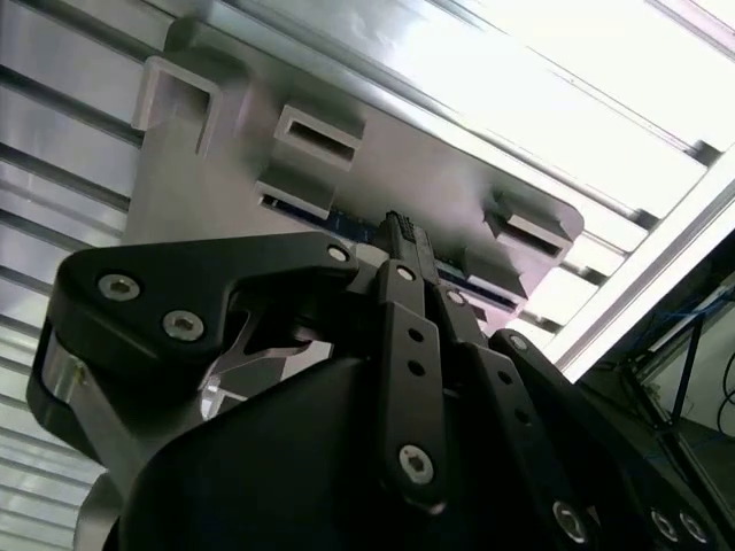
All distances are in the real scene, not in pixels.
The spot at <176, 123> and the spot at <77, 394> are 16.8 cm apart.
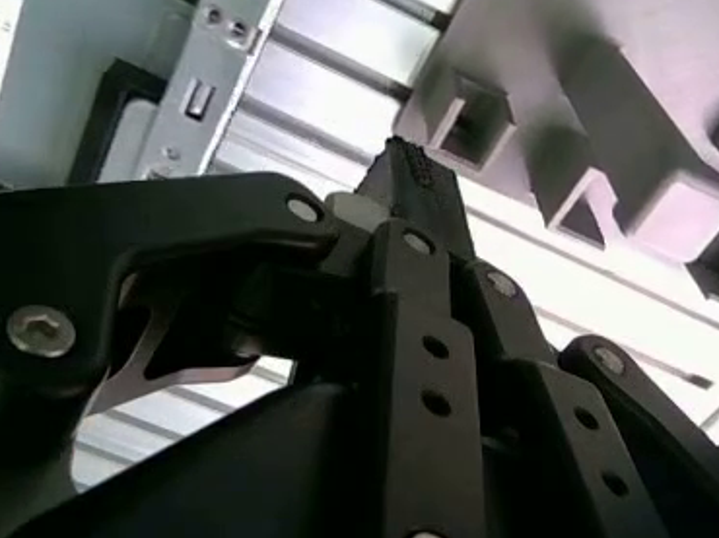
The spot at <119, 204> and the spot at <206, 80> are 10.6 cm apart.
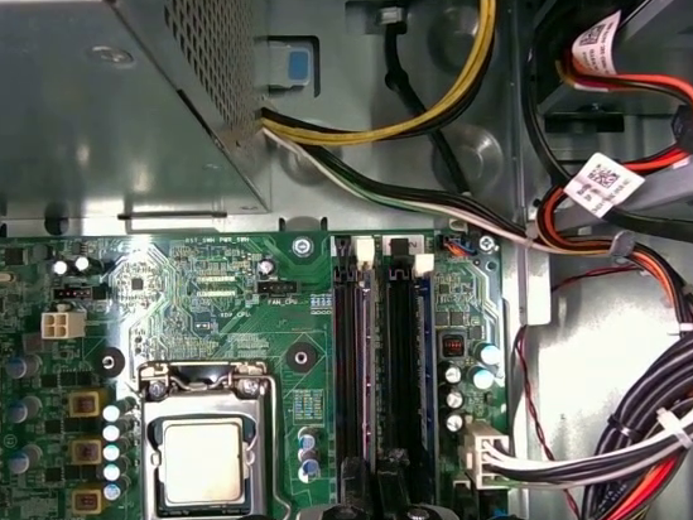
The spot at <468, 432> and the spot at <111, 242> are 15.4 cm apart.
